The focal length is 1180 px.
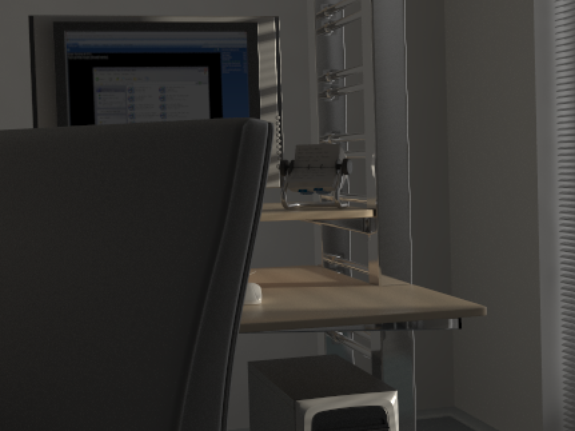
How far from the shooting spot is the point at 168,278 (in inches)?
49.7

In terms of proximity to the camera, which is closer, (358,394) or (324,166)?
(358,394)

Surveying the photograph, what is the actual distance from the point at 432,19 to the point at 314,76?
5.36 ft

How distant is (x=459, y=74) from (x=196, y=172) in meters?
3.12

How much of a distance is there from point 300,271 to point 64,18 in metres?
0.77

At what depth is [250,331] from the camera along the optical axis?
1.97 m

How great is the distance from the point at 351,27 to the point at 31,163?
2.96 metres

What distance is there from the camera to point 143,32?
8.39 feet

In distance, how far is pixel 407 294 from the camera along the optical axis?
7.42ft

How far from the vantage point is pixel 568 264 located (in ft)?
11.8

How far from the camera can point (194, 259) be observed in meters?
1.25

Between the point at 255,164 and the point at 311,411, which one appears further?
the point at 311,411

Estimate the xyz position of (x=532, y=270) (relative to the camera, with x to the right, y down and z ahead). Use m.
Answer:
(0.78, 0.18, 3.72)

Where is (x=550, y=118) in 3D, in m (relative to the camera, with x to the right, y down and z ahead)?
(0.82, -0.31, 3.66)

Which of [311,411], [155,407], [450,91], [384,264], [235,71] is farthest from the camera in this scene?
[450,91]

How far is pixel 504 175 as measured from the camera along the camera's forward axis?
391 centimetres

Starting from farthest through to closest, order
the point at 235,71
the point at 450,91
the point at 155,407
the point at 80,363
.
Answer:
the point at 450,91
the point at 235,71
the point at 80,363
the point at 155,407

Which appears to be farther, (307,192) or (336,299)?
(307,192)

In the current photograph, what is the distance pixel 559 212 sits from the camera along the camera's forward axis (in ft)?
11.9

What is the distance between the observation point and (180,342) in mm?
1220

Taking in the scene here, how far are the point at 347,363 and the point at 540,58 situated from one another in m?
1.53

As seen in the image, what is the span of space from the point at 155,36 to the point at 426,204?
2048 mm

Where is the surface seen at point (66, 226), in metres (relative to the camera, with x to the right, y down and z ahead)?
(-0.25, 0.01, 1.41)
